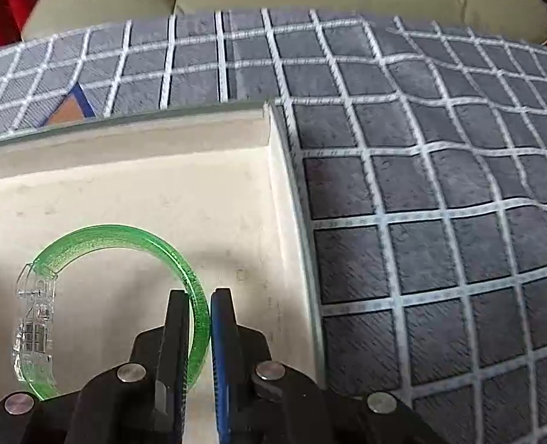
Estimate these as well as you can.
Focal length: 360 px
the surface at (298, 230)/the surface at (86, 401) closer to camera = the surface at (86, 401)
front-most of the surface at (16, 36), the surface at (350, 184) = the surface at (350, 184)
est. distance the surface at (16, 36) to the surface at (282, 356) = 31.6 inches
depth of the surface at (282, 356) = 5.8 inches
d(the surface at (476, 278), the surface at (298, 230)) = 4.1 inches
